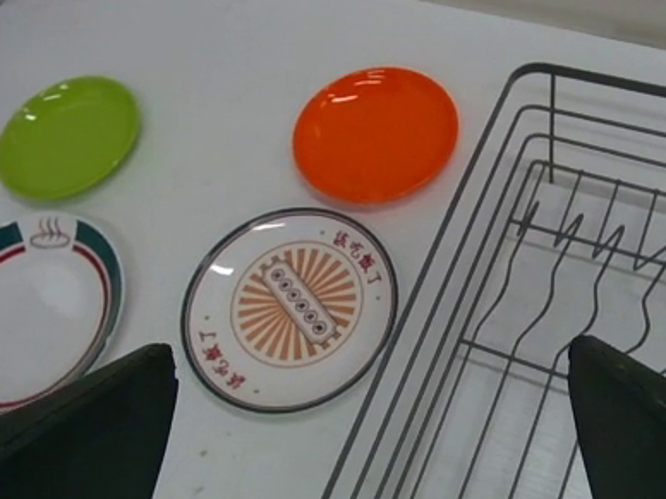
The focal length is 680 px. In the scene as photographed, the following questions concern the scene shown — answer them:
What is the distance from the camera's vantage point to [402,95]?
636 millimetres

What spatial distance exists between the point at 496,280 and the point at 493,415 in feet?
0.360

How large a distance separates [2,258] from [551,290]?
1.610 ft

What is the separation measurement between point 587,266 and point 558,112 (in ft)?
0.438

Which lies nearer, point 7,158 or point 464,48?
point 464,48

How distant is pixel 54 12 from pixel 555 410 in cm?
71.7

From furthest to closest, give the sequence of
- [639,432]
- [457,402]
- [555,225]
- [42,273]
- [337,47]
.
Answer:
[337,47] > [42,273] > [555,225] > [457,402] > [639,432]

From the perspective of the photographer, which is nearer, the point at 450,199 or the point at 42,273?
the point at 450,199

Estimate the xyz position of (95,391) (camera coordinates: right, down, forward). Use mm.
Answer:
(-39, 24, 116)

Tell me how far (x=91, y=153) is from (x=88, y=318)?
0.183 m

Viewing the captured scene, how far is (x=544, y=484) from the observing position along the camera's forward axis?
0.448 metres

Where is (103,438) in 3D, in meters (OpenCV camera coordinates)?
(-0.038, 0.032, 0.116)

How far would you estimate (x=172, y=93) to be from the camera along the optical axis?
2.348 ft

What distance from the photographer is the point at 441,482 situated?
0.467 m

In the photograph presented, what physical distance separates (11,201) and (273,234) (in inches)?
11.20

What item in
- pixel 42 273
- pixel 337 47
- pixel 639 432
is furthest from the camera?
pixel 337 47

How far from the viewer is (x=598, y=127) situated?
0.579m

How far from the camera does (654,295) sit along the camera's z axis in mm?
493

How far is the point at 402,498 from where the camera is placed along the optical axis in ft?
1.538

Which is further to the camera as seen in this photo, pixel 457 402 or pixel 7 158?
pixel 7 158

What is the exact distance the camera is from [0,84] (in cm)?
78.4

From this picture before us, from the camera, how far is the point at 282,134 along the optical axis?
65.5 cm

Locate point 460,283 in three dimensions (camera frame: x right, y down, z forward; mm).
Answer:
(103, 28, 537)
